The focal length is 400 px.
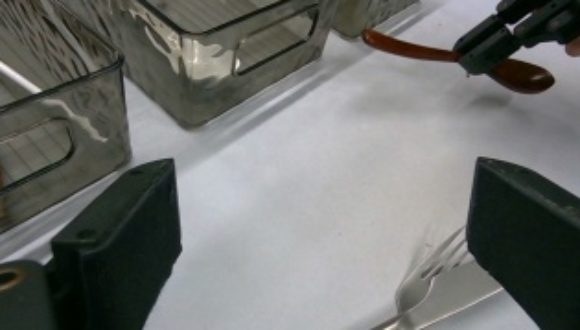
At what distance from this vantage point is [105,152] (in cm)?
21.9

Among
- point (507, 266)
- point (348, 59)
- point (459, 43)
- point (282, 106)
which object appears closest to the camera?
point (507, 266)

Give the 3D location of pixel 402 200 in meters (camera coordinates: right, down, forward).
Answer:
(0.076, 0.023, 0.269)

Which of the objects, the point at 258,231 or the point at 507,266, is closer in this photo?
the point at 507,266

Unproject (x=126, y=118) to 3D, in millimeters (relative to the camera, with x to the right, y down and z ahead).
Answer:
(-89, -25, 216)

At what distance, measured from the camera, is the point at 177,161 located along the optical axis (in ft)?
0.828

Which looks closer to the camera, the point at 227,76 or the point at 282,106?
the point at 227,76

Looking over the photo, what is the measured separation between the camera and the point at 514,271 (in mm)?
85

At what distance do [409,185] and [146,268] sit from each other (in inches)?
8.99

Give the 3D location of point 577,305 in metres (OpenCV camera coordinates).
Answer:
(0.051, 0.025, 0.070)

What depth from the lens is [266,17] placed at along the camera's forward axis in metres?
0.243

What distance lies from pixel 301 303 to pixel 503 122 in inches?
9.83

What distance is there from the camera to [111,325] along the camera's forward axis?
0.224ft

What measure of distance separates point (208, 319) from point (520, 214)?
160mm

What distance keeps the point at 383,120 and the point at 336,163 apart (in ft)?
0.215

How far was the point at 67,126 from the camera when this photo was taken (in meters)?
0.186

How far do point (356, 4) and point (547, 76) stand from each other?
17.1 cm

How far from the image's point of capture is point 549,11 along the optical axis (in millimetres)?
263

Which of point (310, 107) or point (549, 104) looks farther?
point (549, 104)

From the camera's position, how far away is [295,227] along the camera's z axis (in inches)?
9.47

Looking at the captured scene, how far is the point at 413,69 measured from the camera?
0.367 m

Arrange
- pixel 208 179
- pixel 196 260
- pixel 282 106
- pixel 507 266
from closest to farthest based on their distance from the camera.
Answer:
pixel 507 266
pixel 196 260
pixel 208 179
pixel 282 106

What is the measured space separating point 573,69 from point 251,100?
0.368 m
